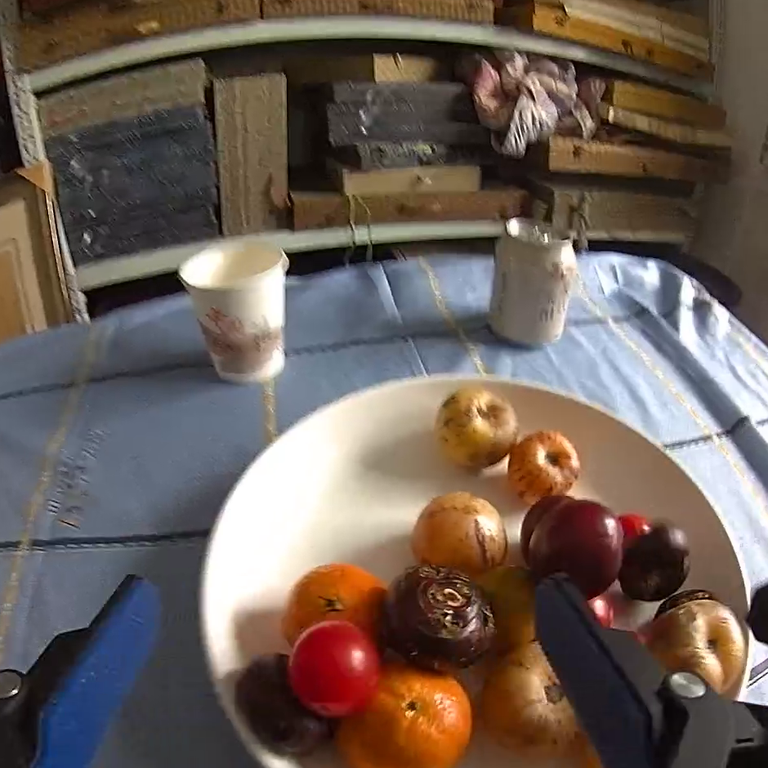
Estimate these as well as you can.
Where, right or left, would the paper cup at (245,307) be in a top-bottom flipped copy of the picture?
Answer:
left
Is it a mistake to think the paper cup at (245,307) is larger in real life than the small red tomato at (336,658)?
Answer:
no
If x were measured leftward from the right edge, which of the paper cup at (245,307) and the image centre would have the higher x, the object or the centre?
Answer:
the object
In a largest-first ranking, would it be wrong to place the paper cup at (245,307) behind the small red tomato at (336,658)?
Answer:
yes
